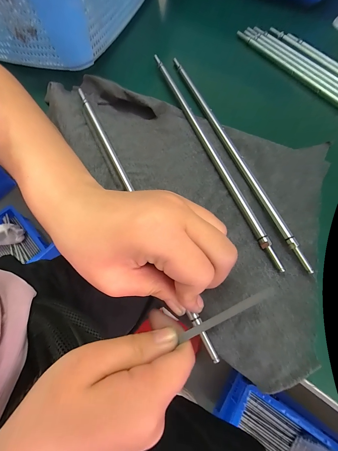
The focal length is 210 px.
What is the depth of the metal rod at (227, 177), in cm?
20.3
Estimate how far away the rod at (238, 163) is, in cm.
20.4
